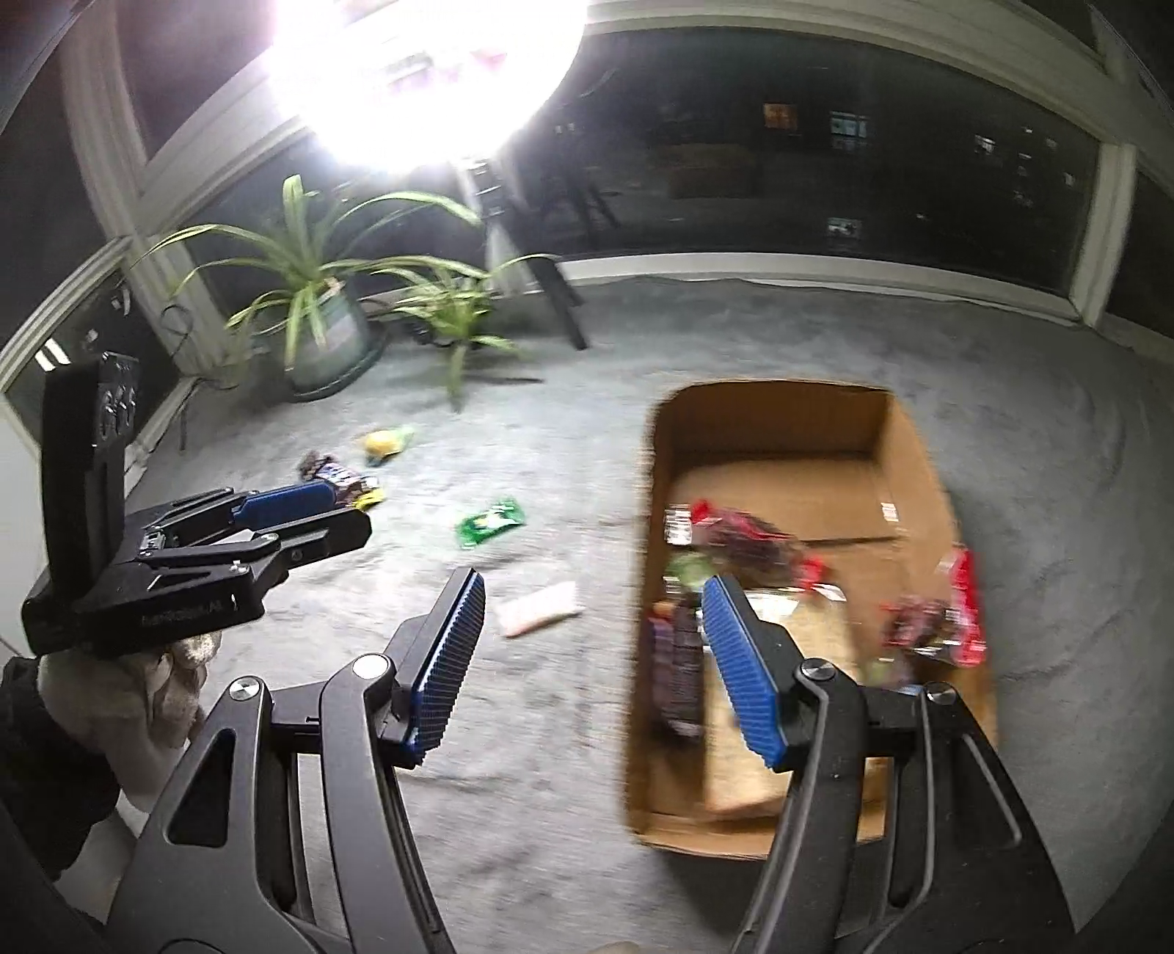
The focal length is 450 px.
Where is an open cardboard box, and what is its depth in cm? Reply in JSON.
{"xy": [910, 470], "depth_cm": 23.1}
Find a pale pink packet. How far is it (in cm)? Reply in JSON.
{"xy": [540, 610], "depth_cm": 26.8}
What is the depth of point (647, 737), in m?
0.187
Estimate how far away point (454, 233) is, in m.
0.522
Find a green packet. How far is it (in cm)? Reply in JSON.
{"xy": [490, 522], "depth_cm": 32.0}
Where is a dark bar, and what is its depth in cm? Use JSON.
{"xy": [679, 676], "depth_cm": 18.4}
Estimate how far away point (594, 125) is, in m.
0.405
